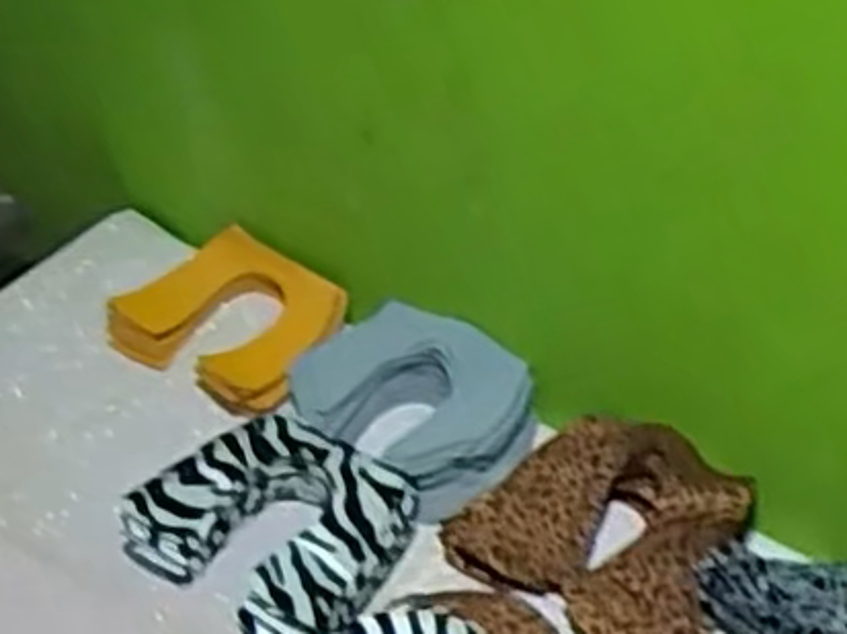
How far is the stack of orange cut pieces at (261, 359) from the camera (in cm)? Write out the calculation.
Edge pixels: (111, 298), (282, 400)
Real size ≈ 14.4 cm
Size in the image = sqrt((282 - 111)^2 + (400 - 298)^2) = 199 px
Focal length ≈ 1380 px
Depth = focal length * real size / size in the image = 1380 * 14.4 / 199 = 99.9 cm
